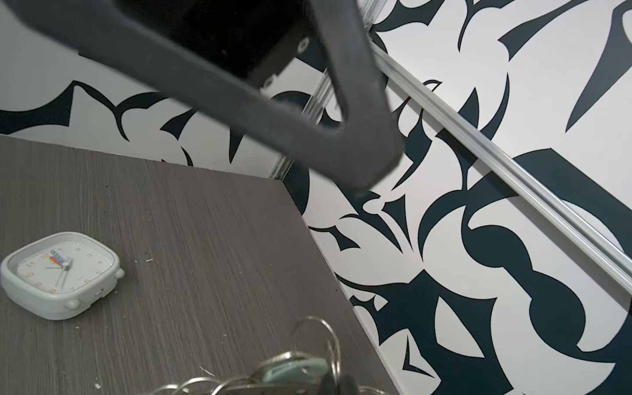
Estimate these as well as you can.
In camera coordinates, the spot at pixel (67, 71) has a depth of 570 millimetres.
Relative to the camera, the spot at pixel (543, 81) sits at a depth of 450 millimetres.
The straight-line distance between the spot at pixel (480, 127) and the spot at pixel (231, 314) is 524 millimetres.
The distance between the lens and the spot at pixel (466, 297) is 500 millimetres.
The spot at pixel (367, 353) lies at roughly 558 millimetres from the camera.
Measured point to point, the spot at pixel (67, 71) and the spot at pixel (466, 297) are 803 millimetres apart.
